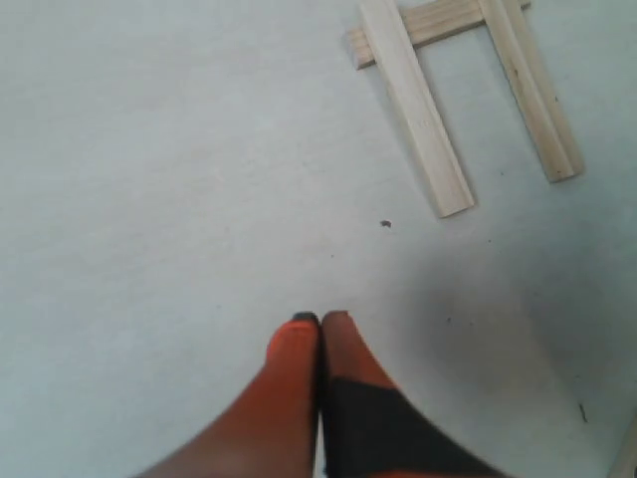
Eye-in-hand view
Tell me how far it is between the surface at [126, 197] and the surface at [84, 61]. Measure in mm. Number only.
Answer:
63
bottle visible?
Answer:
nope
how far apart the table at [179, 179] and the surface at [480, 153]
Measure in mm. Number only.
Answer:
146
